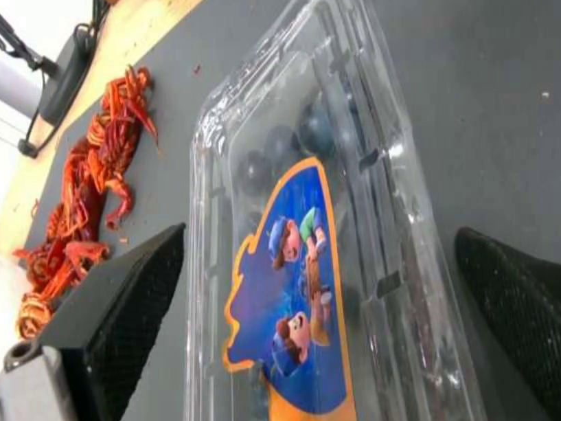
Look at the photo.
- In this photo, does the point at 319,1 lie less than 100 millimeters from the point the shot was taken from? Answer yes or no.
- No
- How far off is the point at 391,362 from whoever took this picture?
- About 118 millimeters
- If I'm looking through this camera, how far away is the point at 180,379?
- About 194 millimeters
- How far into the scene is the point at 78,7, counting from the camera?
- About 697 millimeters
